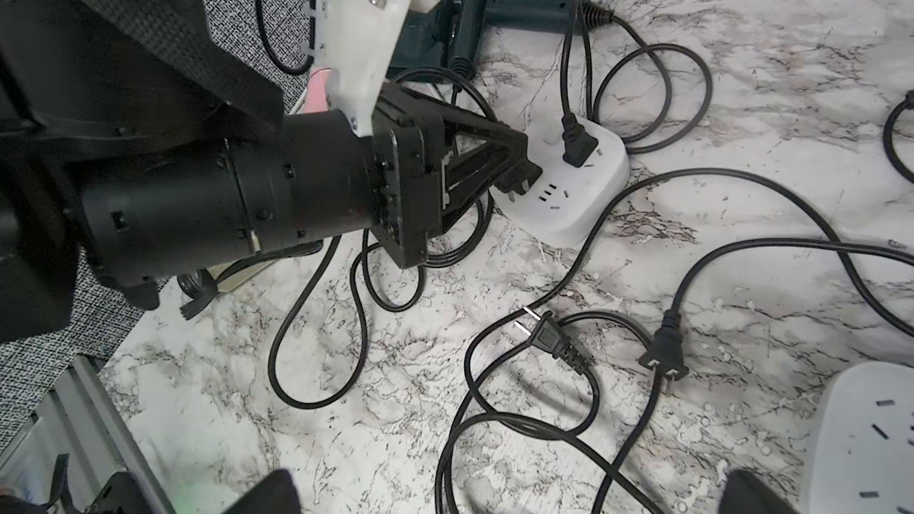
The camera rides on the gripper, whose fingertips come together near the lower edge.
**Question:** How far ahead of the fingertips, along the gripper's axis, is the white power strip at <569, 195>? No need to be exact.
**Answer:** about 11 in

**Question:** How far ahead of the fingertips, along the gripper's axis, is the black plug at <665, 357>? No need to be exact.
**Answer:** about 6 in

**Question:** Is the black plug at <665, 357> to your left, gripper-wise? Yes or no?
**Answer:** no

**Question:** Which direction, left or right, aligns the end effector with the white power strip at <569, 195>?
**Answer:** right

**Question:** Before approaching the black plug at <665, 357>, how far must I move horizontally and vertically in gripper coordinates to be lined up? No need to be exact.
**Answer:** 4 in to the right / 4 in down

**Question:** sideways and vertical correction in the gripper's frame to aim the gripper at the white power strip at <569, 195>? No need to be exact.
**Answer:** 2 in to the right / 1 in down

